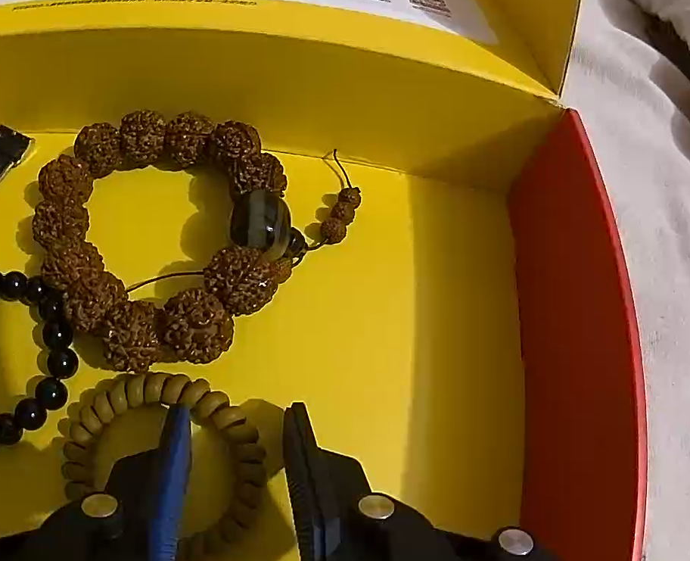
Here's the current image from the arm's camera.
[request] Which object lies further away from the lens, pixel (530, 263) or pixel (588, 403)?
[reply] Pixel (530, 263)
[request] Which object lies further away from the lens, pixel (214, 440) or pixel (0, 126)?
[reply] Pixel (0, 126)
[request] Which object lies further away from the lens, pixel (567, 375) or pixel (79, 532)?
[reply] Pixel (567, 375)
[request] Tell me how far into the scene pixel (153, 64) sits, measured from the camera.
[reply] 5.5in
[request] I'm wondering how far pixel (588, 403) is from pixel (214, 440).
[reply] 4.2in
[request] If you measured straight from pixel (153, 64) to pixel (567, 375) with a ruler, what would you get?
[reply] 6.6in
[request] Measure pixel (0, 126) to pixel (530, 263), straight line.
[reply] 8.6in
